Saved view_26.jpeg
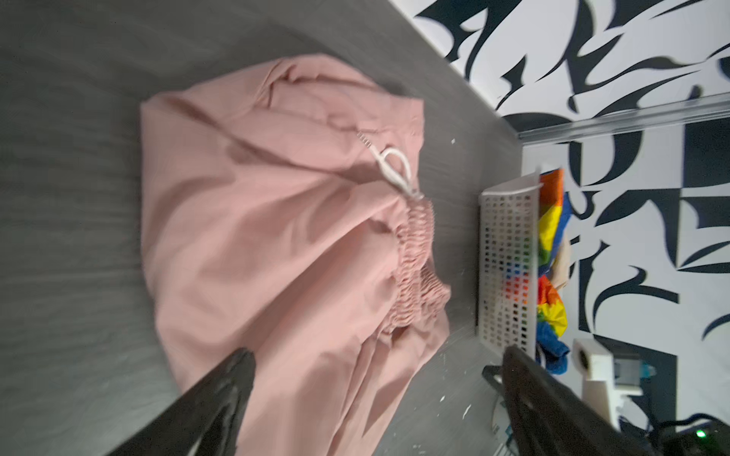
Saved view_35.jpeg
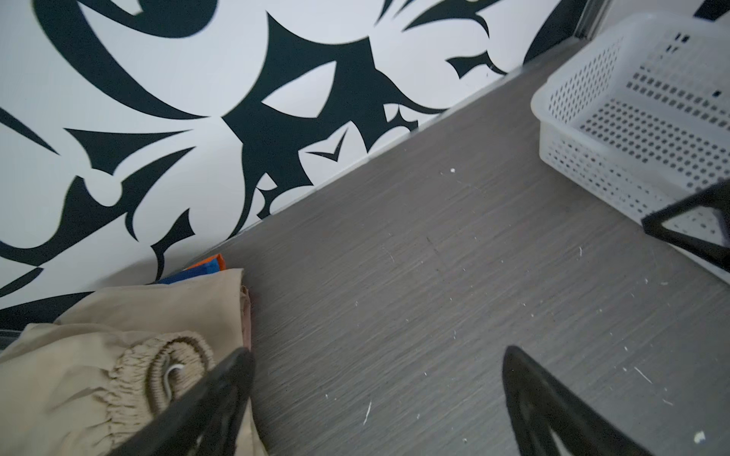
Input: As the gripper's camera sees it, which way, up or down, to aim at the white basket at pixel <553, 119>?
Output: up
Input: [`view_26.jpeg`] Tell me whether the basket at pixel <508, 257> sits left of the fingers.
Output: nope
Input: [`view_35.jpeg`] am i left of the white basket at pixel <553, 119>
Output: yep
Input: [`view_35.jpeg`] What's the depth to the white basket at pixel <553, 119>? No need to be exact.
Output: 13 inches
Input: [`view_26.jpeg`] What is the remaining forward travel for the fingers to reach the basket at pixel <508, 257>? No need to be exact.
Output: 11 inches
